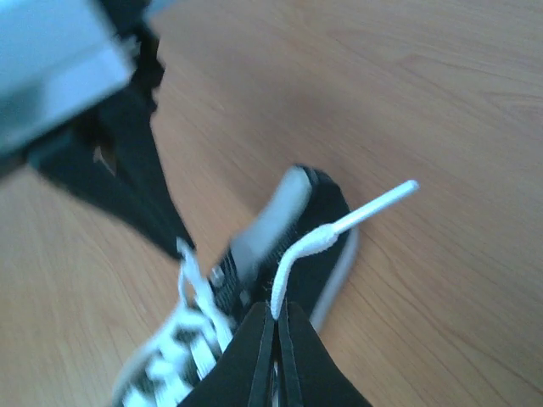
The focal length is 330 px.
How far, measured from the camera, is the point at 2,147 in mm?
116

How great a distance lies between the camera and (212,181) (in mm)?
325

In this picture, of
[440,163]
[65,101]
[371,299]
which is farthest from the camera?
[440,163]

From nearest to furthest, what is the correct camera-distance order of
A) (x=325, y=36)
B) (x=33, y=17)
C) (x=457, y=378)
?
(x=33, y=17)
(x=457, y=378)
(x=325, y=36)

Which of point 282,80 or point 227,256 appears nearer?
point 227,256

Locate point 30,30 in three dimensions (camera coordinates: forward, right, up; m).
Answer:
(0.073, -0.054, 0.038)

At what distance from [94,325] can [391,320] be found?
232 millimetres

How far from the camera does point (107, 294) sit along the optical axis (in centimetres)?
28.4

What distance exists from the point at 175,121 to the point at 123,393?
0.942 feet

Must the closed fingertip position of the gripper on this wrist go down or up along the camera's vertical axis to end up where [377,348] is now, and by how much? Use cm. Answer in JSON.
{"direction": "down", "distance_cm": 6.0}

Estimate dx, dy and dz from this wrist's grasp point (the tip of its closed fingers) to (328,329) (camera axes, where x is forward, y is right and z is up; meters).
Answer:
(0.130, 0.038, -0.052)

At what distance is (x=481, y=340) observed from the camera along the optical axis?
20.1 cm

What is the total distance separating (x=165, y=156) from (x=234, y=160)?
85 millimetres

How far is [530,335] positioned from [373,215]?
12.1cm

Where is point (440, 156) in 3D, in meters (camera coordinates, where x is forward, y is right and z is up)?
(0.277, 0.142, 0.039)

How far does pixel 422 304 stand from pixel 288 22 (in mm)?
394

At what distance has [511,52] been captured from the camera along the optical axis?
0.320m

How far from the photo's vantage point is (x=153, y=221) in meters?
0.153

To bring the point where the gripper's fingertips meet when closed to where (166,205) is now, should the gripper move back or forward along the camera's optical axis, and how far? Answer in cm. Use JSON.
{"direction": "forward", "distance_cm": 6.0}

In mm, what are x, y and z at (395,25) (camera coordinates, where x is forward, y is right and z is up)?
(386, 145, 207)

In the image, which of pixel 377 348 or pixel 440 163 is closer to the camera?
pixel 377 348

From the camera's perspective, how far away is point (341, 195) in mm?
234

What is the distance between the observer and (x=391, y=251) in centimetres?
24.4

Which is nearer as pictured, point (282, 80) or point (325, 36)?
point (282, 80)

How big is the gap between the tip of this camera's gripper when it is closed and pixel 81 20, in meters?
0.092

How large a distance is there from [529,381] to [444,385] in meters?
0.045

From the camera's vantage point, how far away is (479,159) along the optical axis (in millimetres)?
267
